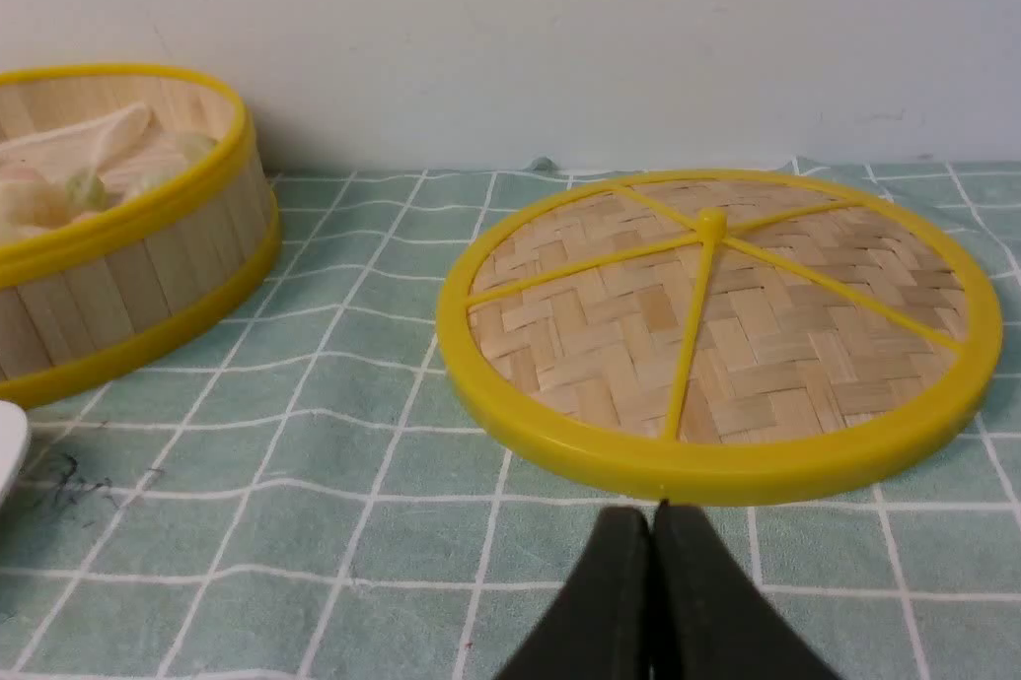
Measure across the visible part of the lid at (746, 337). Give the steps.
Physical size ~ 24.5 cm
Opposite edges: (438, 337), (1002, 337)
Size in the image = 1002 - 438 = 564 px
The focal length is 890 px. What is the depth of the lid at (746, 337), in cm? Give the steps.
Depth = focal length * physical size / size in the image = 890 * 24.5 / 564 = 38.7 cm
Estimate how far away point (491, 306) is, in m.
0.415
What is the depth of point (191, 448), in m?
0.374
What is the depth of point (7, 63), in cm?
55.4
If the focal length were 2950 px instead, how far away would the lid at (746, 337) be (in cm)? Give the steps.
Depth = focal length * physical size / size in the image = 2950 * 24.5 / 564 = 128.1 cm
